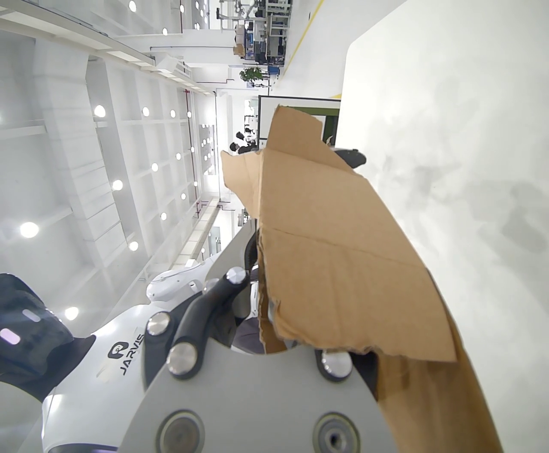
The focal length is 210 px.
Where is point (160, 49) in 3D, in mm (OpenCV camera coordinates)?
(-2619, -3990, 4628)

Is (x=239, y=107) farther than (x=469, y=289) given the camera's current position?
Yes

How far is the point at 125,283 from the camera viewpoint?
4.69m

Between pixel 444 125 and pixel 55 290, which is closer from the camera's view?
pixel 444 125

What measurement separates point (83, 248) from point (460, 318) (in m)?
5.54

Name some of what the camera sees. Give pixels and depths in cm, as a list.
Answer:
- cardboard (330, 262): 7.7 cm

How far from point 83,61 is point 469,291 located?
588.0 cm

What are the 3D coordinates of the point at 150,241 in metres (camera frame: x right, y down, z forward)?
(-3.348, 0.732, 5.647)

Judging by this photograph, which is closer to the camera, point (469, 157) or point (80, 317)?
point (469, 157)

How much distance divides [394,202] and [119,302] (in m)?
5.63

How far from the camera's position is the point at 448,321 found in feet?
0.23

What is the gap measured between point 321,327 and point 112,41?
5594 mm

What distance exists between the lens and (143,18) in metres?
4.36

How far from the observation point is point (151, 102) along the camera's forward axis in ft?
18.21

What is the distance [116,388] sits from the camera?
0.29 m

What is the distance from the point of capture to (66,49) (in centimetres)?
315.0

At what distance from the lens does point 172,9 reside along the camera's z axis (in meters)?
5.27

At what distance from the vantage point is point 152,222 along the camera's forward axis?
577.8 centimetres
